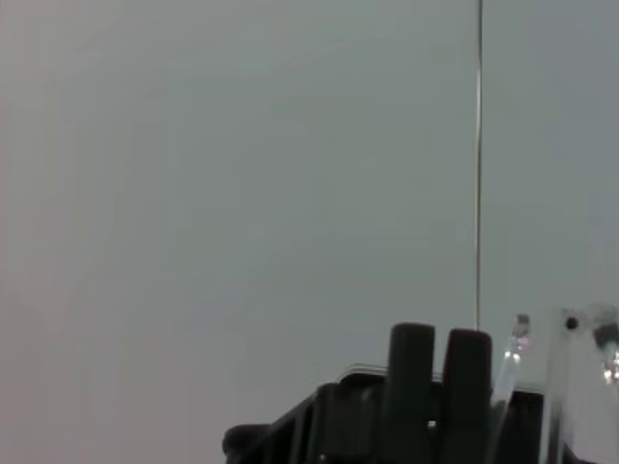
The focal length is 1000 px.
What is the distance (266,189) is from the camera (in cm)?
75.0

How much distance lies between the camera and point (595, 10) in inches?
29.67

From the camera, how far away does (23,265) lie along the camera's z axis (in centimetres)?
75.5

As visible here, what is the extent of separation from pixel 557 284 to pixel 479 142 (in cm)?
12.1

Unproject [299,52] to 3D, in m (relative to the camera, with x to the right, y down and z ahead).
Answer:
(-0.008, -0.140, 0.777)

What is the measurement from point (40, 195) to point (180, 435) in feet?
0.694

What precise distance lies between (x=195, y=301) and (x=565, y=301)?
0.265m

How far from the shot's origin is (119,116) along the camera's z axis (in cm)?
78.1

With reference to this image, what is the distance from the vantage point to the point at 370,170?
0.744 m

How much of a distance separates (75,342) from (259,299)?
0.134 m

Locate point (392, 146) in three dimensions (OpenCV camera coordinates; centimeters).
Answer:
(6.2, -6.5, 74.7)

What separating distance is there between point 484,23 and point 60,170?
34.2 centimetres

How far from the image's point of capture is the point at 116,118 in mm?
781

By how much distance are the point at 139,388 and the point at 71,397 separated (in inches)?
1.86

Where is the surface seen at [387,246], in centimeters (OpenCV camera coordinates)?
(5.6, 1.1, 72.7)

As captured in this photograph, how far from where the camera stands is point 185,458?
70.2cm

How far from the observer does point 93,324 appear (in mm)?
736

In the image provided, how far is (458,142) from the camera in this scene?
2.431ft
